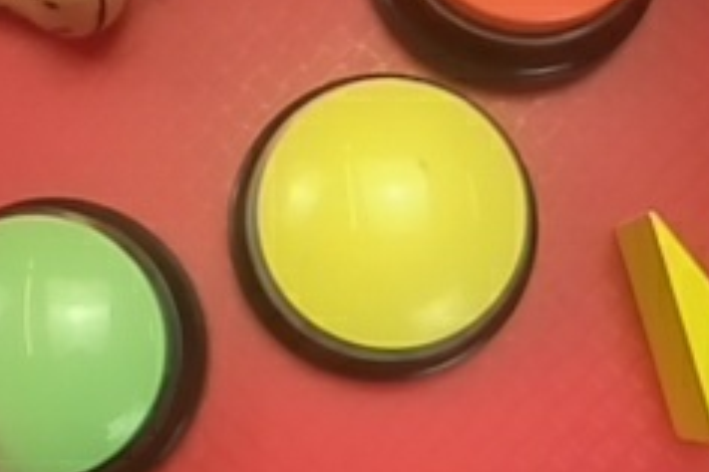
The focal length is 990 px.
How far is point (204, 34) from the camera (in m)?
0.289
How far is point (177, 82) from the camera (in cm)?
28.8
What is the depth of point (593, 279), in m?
0.289
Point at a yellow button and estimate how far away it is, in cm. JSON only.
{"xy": [387, 192], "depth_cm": 25.5}
